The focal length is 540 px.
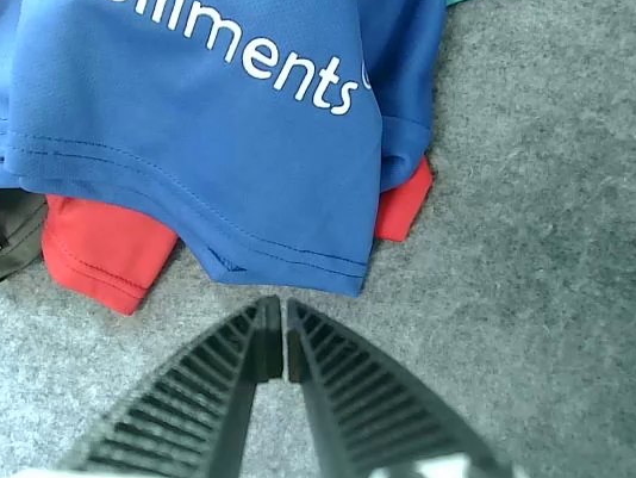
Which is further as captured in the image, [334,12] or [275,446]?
[275,446]

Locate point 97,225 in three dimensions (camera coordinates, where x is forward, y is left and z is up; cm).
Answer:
(24.9, 10.3, 0.6)

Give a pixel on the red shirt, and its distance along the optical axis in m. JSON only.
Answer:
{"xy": [100, 253], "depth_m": 0.255}

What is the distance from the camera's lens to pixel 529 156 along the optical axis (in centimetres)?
26.7

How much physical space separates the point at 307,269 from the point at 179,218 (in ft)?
0.200

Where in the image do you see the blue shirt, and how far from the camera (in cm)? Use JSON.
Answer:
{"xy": [207, 115], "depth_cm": 20.0}

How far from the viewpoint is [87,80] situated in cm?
19.9

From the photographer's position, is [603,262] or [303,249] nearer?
[303,249]

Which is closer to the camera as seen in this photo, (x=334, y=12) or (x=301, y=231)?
(x=334, y=12)

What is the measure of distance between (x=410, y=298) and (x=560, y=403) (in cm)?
8.3

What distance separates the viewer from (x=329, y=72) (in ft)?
0.626

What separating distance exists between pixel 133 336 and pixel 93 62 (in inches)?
5.80

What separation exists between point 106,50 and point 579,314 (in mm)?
236

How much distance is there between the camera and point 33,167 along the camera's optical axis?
0.678 feet

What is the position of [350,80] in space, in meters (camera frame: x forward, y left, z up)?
(0.195, -0.012, 0.058)

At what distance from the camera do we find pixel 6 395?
0.291 meters

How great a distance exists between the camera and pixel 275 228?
221mm

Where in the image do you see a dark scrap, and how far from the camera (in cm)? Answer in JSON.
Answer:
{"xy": [6, 240], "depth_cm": 27.9}

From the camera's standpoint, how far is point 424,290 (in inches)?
10.54

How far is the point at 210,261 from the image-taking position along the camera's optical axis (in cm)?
23.7
